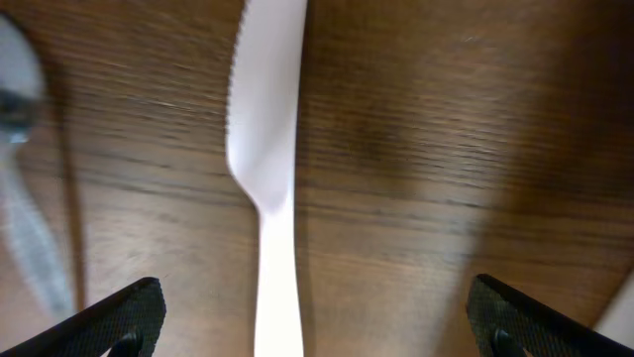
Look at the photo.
Input: To get the tool pointing straight at the white serrated plastic knife at [267, 58], which way do I go and by how much?
a: left: 0.01 m; down: 0.06 m
b: left: 0.01 m; up: 0.06 m
Output: b
Input: how far left or right do the fingers have to go to be in line with the shiny metal spoon at [30, 239]
a: right: 0.11 m
b: left: 0.11 m
Output: b
Input: Estimate the camera's range to the shiny metal spoon at [30, 239].
a: 0.09 m
b: 0.13 m
Output: b
Input: How far should the end effector advance along its axis to be level with the white serrated plastic knife at [267, 58]?
a: 0.06 m
b: 0.03 m
Output: b
